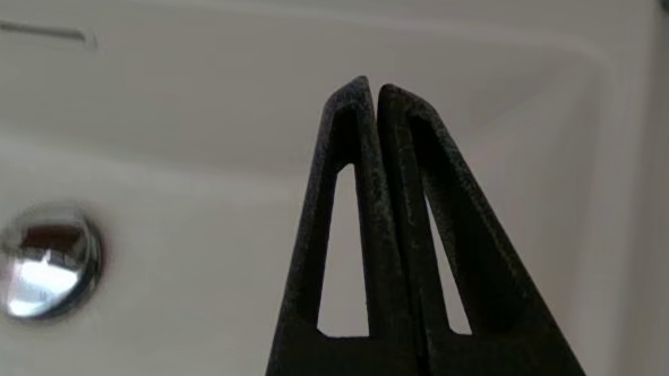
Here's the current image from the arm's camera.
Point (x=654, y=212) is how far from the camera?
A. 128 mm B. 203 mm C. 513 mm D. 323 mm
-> D
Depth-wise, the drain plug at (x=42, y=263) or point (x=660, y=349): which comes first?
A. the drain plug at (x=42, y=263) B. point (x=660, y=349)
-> B
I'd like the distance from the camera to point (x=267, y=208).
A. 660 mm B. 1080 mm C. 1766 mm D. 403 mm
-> D
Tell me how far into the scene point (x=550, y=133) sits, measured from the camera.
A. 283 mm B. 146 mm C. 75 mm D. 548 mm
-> A
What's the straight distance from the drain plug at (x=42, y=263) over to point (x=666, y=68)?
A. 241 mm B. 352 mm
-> B
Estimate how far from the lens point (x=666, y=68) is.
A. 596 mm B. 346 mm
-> B
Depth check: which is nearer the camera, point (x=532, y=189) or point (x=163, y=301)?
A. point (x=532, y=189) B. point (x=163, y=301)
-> A
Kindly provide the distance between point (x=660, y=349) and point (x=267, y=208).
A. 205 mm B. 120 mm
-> A
